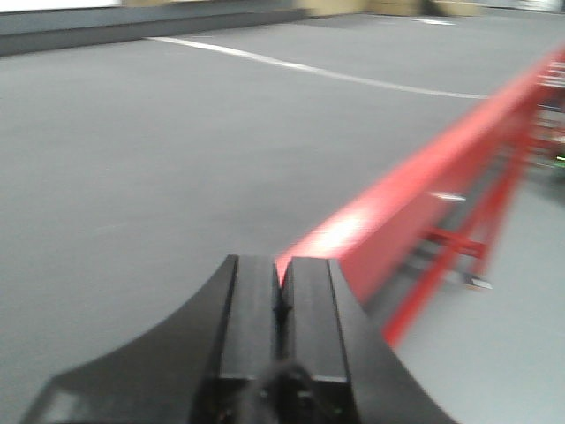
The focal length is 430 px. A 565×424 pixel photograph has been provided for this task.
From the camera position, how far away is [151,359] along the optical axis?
7.3cm

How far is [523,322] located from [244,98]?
3.731 feet

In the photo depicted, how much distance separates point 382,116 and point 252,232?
35.9cm

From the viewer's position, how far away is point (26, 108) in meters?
0.637

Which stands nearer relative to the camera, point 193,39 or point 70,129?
point 70,129

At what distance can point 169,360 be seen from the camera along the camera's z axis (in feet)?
0.240

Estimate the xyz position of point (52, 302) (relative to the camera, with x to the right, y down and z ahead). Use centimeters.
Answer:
(-14.0, 7.0, 28.0)

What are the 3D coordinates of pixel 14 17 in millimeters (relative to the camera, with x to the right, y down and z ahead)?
(-531, -362, 906)

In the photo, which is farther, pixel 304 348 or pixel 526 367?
pixel 526 367

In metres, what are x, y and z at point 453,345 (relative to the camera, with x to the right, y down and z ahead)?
(0.503, 0.426, 1.226)

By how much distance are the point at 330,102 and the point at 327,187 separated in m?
0.300

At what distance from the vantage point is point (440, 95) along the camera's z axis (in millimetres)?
736

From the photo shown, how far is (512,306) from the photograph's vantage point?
4.527 feet

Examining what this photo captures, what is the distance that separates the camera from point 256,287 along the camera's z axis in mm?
106

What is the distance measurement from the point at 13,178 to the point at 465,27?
1.559m

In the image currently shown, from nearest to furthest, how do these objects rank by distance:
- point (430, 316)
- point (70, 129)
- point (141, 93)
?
point (70, 129)
point (141, 93)
point (430, 316)

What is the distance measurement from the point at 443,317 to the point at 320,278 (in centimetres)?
136.6

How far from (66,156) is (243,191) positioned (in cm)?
21.1

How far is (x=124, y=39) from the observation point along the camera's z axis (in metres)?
1.093

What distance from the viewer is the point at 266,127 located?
22.77 inches

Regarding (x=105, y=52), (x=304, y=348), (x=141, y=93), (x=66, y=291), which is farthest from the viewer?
(x=105, y=52)

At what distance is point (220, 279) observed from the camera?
11.0 centimetres

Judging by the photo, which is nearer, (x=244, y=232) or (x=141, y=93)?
(x=244, y=232)
